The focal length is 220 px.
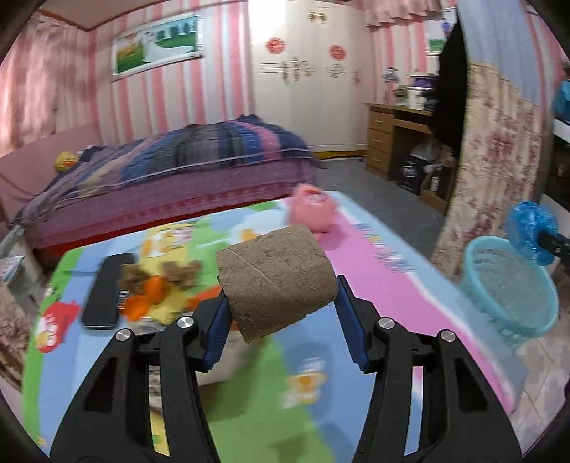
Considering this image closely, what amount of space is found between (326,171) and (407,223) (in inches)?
43.43

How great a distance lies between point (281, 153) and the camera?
1031 mm

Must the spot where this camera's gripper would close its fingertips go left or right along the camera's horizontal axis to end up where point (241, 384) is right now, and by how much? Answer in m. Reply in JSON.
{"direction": "left", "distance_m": 0.042}

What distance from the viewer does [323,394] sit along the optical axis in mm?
160

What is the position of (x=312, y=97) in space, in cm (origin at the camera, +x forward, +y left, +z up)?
(219.6, -32.0, 147.2)

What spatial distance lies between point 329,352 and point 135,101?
324.8cm

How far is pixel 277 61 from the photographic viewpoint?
1.88 metres

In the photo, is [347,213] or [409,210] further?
[409,210]

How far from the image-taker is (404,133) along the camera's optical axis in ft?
5.54

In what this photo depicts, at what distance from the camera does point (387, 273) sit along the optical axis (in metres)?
0.28

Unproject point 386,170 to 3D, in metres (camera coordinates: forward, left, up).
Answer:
(1.914, -0.979, 0.545)

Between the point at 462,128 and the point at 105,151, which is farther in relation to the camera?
the point at 105,151

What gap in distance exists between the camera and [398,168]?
1.83m

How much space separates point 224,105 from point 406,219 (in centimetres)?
250.2

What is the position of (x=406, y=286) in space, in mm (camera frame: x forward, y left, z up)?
(261, -166, -82)

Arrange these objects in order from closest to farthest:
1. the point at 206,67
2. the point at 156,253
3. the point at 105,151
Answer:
the point at 156,253 < the point at 105,151 < the point at 206,67

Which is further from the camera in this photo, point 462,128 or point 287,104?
point 287,104

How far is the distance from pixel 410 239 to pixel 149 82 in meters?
3.27

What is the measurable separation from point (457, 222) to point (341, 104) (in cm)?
219.8

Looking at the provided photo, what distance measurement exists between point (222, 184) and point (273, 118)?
1.54 m

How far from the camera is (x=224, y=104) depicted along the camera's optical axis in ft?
8.15

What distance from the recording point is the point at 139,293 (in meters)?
0.25

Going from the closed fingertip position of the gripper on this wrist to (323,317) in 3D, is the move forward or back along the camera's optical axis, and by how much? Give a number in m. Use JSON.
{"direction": "forward", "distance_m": 0.106}

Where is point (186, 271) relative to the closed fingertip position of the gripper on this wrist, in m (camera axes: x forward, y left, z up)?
(0.136, 0.130, -0.025)

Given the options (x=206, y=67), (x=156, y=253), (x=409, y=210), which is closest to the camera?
(x=156, y=253)

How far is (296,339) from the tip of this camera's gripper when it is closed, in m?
0.12

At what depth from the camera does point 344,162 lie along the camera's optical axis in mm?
2460
